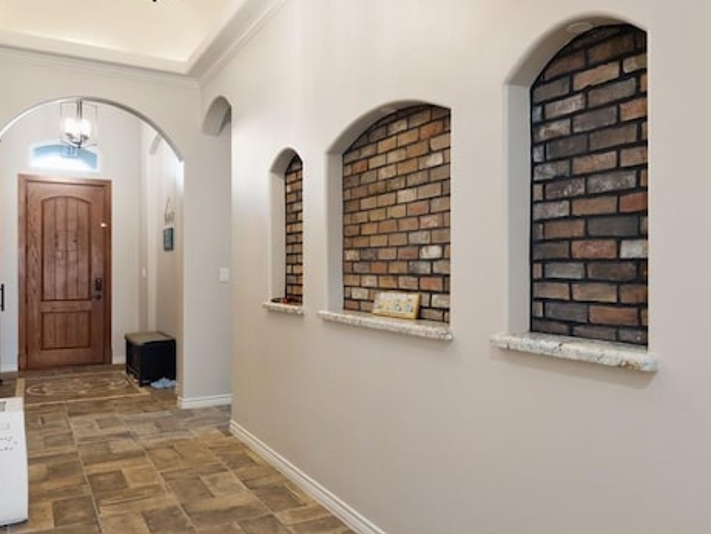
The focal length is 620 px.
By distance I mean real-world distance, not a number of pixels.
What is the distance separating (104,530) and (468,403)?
196 cm

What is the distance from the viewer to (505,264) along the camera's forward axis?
6.50 ft

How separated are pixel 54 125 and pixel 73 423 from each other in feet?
14.1

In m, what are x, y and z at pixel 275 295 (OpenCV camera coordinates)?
(-0.51, 0.18, 4.06)

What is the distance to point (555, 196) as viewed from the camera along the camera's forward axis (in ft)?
6.33

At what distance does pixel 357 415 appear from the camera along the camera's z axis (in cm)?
292

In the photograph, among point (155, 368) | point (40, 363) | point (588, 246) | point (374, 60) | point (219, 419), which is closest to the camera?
point (588, 246)

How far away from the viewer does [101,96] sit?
534cm

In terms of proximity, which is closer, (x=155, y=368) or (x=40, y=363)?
(x=155, y=368)

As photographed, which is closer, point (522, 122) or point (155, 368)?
point (522, 122)

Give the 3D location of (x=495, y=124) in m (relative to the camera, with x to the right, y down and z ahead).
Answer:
(0.46, -0.47, 2.01)

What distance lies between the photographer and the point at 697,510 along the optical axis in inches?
54.7

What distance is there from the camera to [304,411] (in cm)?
348

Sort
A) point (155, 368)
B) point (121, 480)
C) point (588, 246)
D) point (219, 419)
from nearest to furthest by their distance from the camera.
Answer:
1. point (588, 246)
2. point (121, 480)
3. point (219, 419)
4. point (155, 368)

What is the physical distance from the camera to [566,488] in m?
1.75

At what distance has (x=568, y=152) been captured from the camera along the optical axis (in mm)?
1883

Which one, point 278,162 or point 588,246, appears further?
point 278,162

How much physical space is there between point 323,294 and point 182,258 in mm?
2690

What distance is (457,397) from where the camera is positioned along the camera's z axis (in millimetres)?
2216

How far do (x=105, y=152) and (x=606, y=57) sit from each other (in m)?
7.55

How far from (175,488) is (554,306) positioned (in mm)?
2568

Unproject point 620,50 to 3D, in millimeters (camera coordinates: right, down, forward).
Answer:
(751, -614, 1712)

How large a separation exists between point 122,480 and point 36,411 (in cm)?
227
